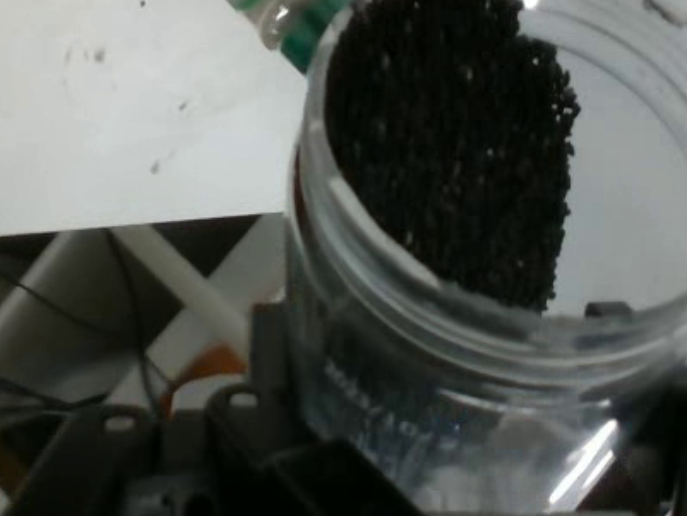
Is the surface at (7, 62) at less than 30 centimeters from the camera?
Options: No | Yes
No
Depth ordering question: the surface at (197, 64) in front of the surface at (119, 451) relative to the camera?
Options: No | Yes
No
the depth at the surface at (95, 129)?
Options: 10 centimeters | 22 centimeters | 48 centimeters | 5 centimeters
48 centimeters
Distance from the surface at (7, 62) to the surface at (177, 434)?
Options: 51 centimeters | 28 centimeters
28 centimeters
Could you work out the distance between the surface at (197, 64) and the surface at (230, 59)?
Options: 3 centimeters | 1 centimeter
3 centimeters
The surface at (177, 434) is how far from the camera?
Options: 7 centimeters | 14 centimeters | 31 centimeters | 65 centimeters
14 centimeters
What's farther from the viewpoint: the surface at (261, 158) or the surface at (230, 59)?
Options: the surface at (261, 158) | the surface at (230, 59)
the surface at (261, 158)
